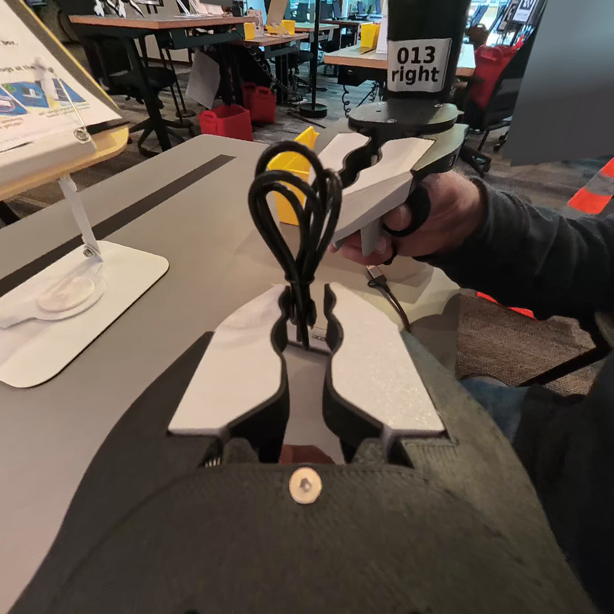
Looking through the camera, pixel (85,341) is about 0.306 m away.
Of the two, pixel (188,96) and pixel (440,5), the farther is pixel (188,96).
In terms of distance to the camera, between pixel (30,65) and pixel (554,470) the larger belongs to pixel (30,65).
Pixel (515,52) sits 1.650 m from the camera.
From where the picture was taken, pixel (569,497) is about 0.185 m away.
